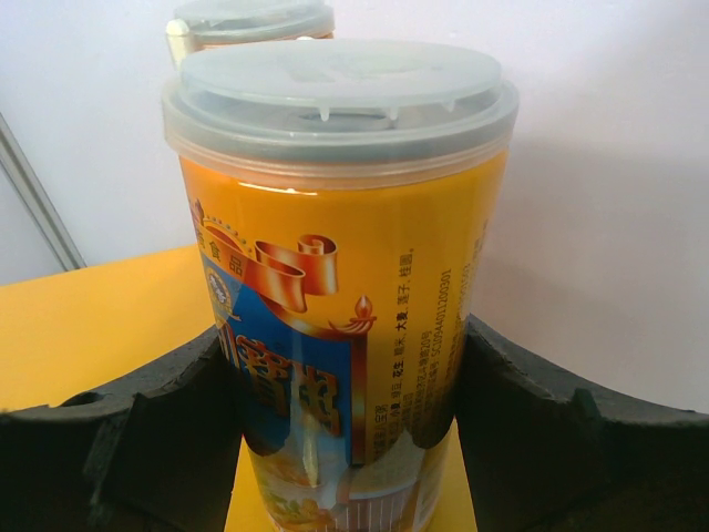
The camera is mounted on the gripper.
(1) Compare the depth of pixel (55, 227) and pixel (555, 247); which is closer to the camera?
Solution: pixel (555, 247)
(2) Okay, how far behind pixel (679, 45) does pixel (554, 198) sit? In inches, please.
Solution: 3.2
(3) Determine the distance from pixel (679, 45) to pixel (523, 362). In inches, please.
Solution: 10.0
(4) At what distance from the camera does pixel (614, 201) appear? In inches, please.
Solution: 12.0
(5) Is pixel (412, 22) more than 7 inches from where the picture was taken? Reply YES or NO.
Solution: YES.
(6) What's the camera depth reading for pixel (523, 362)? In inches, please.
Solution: 3.7
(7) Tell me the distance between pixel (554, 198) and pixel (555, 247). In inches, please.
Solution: 1.7
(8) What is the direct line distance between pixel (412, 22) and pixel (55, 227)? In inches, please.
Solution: 29.4
